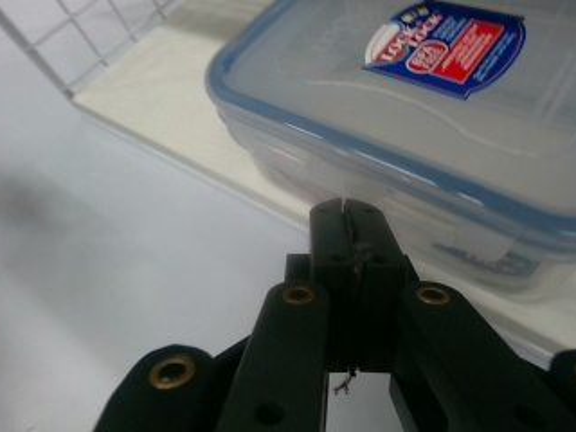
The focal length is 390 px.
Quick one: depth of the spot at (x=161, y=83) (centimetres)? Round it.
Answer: 21 centimetres
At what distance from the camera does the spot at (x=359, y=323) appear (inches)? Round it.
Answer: 3 inches
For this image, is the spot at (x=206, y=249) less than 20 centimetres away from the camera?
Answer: yes
